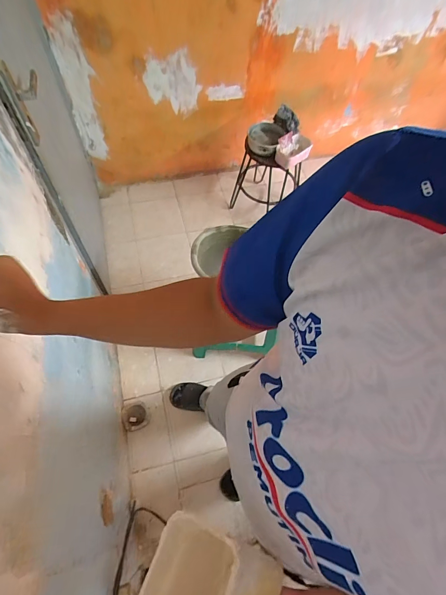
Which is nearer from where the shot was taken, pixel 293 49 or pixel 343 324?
pixel 343 324

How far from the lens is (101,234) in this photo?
1.943 m

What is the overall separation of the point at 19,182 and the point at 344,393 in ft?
2.994

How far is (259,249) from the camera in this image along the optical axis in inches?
14.14

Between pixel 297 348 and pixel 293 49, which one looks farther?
pixel 293 49

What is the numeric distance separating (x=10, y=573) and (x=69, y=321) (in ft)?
1.268

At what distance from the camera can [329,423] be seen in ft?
0.852

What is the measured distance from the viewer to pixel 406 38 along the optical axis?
5.780 ft

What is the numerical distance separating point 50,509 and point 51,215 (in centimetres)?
80.4

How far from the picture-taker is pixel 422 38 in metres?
1.797

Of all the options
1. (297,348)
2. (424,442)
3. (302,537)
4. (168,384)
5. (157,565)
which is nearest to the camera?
(424,442)

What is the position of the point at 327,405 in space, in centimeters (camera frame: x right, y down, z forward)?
(8.2, 8.5, 25.8)

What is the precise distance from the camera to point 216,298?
464 millimetres

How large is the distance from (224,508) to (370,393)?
135.1cm

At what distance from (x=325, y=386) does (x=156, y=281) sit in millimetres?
1774

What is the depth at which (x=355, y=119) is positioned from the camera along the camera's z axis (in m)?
2.156

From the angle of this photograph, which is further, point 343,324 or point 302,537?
point 302,537

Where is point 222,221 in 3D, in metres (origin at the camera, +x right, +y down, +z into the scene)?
(-0.005, -0.487, 2.114)

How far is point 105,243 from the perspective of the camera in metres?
1.947

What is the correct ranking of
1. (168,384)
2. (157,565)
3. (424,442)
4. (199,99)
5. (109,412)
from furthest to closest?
(199,99)
(168,384)
(109,412)
(157,565)
(424,442)

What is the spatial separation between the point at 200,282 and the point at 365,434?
11.59 inches

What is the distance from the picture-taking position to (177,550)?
0.406m

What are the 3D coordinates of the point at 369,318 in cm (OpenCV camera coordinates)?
(9.9, 1.4, 22.3)
